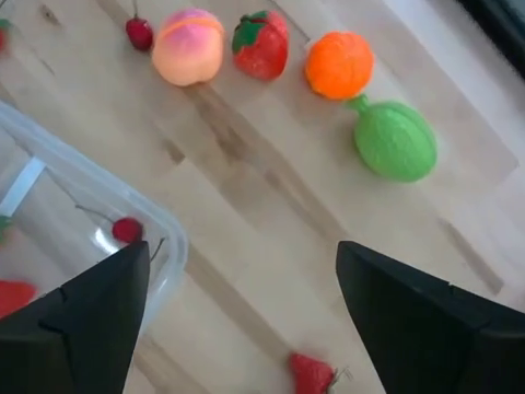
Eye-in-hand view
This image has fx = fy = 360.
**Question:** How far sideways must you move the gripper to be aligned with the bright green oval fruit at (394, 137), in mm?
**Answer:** From here, 120 mm to the right.

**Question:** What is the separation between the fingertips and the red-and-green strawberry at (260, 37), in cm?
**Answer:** I'd put it at 19.7 cm.

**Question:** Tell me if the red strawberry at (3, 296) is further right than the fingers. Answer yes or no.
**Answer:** No.

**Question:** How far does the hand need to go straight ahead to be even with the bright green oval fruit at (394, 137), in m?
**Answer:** The bright green oval fruit at (394, 137): 0.169 m.

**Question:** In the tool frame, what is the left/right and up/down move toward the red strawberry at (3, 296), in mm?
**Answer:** Go 164 mm to the left and 98 mm down.

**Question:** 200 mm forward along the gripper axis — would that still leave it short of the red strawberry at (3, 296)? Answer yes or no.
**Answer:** No.

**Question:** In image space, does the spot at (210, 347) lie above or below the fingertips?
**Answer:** The spot at (210, 347) appears below the fingertips in the photo.

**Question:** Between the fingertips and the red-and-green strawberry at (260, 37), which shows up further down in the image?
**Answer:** The fingertips are further down in the image.

